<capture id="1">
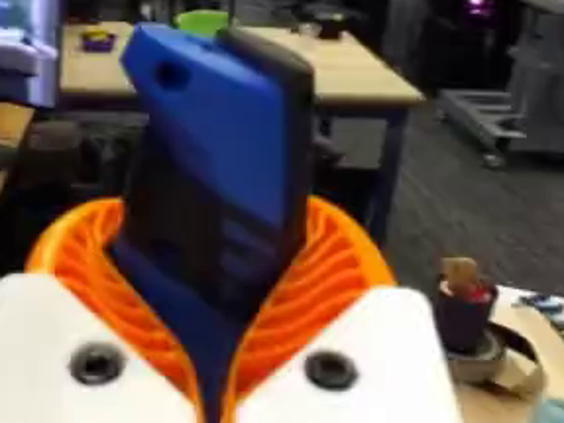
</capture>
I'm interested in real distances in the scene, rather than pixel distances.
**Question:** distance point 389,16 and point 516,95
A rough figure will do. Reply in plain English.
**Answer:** About 5 feet apart.

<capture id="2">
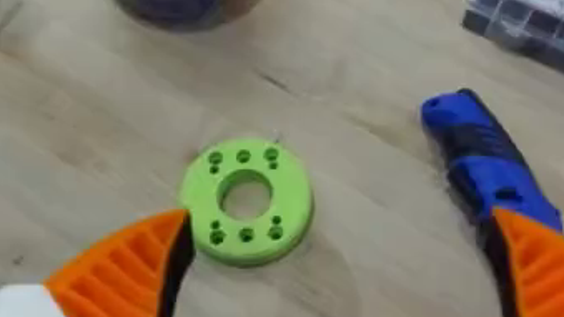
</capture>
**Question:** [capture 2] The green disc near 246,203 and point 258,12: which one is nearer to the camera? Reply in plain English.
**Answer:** Looks like the green disc near 246,203.

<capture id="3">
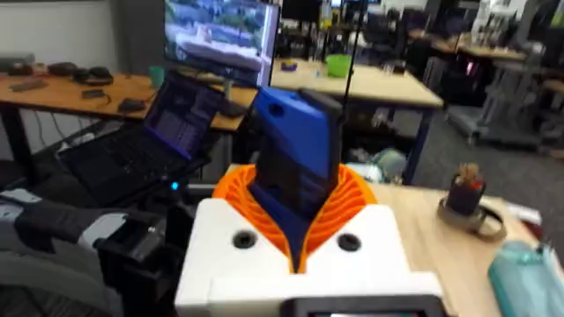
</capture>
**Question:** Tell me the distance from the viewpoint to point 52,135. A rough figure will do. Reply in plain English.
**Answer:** About 8 feet from the camera.

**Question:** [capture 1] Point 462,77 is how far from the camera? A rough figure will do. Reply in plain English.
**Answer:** It's about 17 feet away.

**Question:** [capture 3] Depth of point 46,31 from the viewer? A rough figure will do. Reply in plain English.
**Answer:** 8 feet from the camera.

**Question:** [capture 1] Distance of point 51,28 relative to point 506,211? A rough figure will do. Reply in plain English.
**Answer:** It comes to 9 feet.

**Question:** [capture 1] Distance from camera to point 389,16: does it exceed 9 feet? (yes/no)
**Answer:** yes

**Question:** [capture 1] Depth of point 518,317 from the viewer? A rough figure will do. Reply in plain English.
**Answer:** It's about 4 feet away.

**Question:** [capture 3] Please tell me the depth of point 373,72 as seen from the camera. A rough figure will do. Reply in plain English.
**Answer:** Somewhere near 10 feet.

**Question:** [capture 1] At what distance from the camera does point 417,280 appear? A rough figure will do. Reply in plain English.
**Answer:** About 10 feet.

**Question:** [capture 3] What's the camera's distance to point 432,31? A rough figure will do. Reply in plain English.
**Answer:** Roughly 19 feet from the viewpoint.

